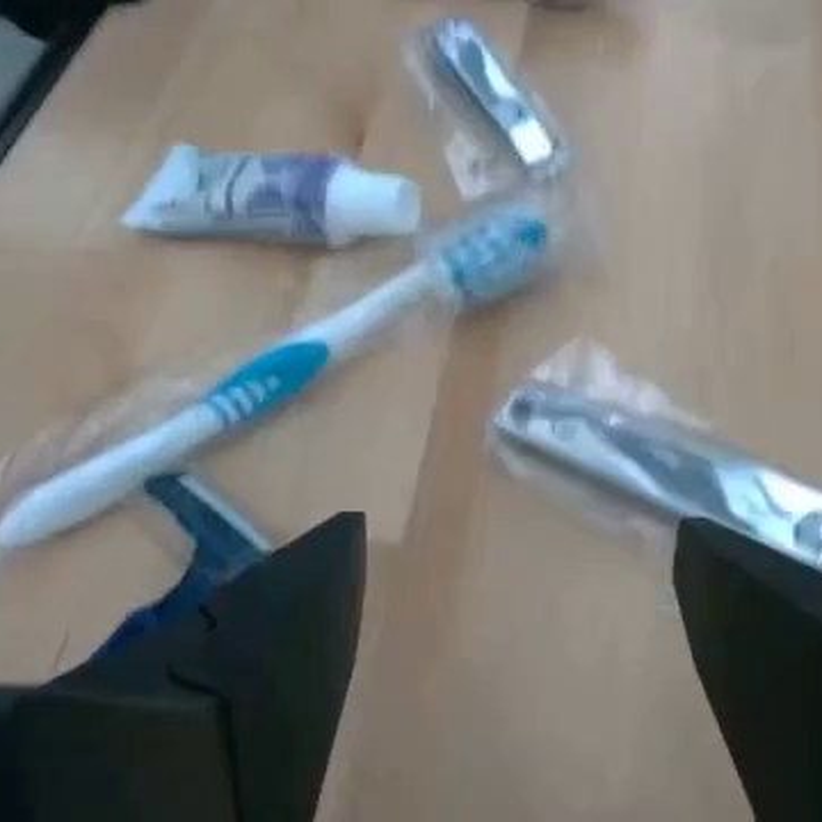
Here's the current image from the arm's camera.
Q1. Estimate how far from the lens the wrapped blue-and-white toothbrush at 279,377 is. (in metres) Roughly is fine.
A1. 0.19m.

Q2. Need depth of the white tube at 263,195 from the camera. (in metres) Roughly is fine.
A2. 0.21m.

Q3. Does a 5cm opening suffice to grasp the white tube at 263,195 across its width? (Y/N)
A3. Y.

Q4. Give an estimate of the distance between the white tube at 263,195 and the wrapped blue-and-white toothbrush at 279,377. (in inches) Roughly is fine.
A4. 2in.

